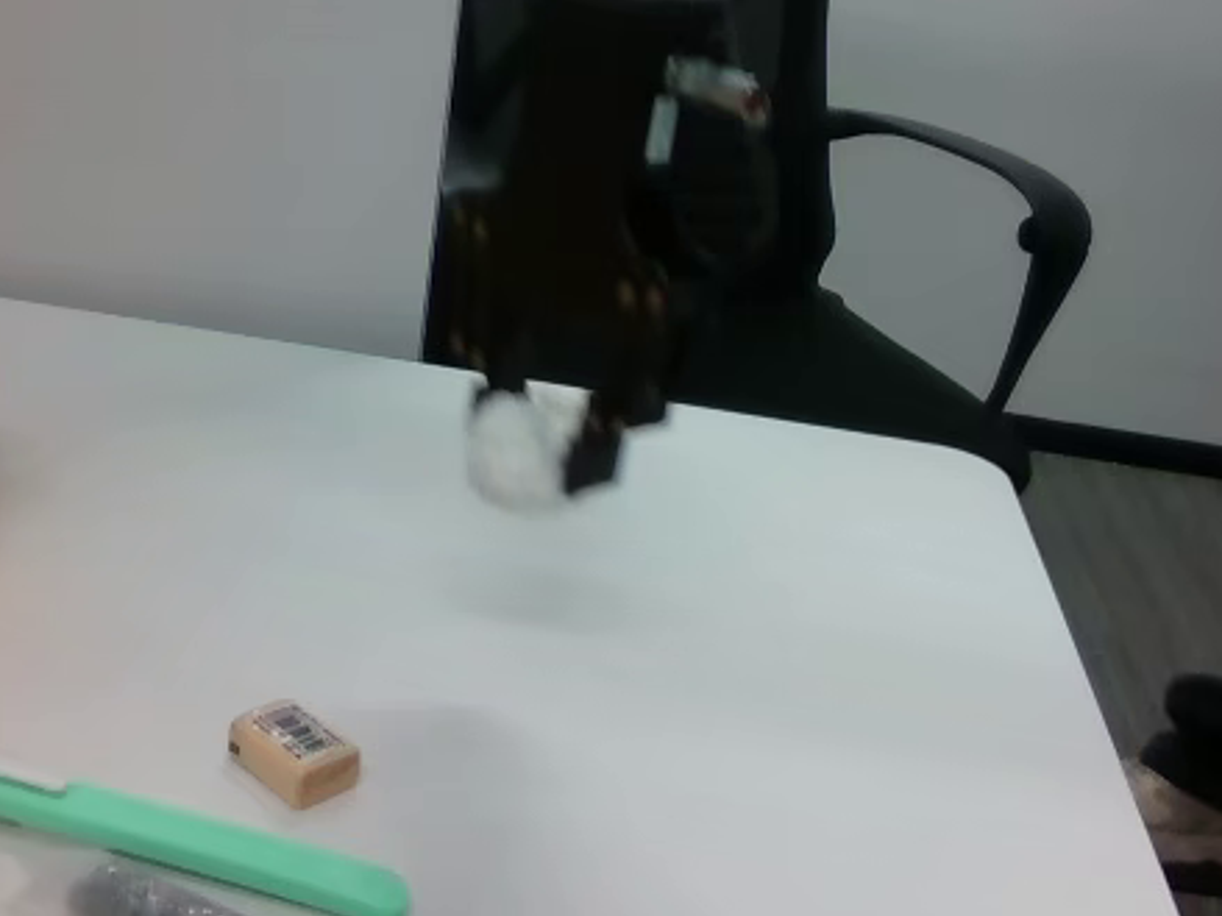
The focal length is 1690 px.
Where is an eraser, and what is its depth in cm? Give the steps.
Location: (279, 741)
Edge pixels: (247, 715), (342, 792)
Size in pixels = √((342 − 247)² + (792 − 715)²) = 122 px
Physical size ≈ 3.4 cm
Distance from the camera = focal length × physical size / size in pixels = 1690 × 3.4 / 122 = 47.1 cm
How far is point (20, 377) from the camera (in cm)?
73.2
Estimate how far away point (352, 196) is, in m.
0.82
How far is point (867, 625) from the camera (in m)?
0.59
